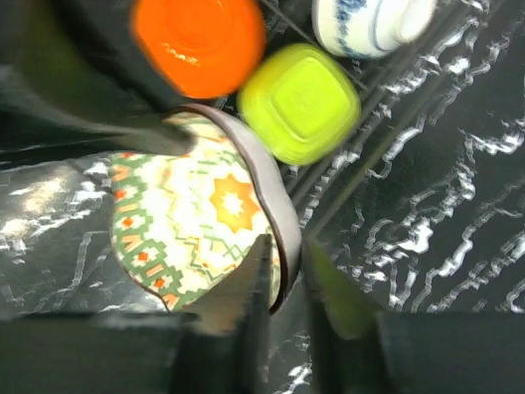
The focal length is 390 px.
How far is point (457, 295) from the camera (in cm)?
45.6
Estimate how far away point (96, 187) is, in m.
0.390
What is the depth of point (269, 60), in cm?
35.6
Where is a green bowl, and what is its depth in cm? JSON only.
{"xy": [298, 102], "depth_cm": 33.4}
